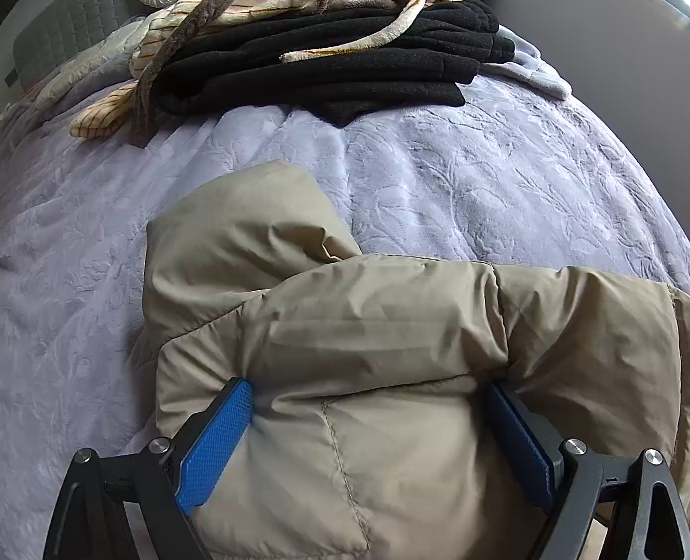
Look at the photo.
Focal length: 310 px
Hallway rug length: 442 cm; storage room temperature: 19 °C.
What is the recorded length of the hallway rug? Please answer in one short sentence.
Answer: The recorded length of the hallway rug is 442 cm.
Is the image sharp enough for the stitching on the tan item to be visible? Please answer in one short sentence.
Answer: Yes, the image is sharp enough for the stitching to be visible.
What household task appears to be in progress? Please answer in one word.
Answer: Folding
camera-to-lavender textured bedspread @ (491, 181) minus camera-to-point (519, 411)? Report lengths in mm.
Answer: About 175 millimeters.
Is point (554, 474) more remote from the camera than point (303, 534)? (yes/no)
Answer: no
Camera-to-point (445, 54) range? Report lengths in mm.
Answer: Close to 294 millimeters.
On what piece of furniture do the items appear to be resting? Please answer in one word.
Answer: Bed
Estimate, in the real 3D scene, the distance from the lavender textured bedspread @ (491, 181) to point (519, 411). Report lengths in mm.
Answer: About 237 millimeters apart.
